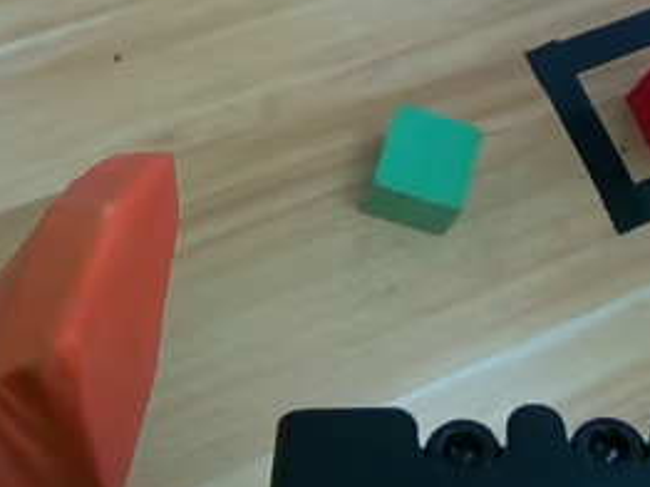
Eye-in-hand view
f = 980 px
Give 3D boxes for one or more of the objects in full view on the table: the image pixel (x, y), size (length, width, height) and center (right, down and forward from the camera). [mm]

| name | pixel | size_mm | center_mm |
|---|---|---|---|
| green cube | [427, 165] | [44, 40, 40] | [43, -31, 439] |

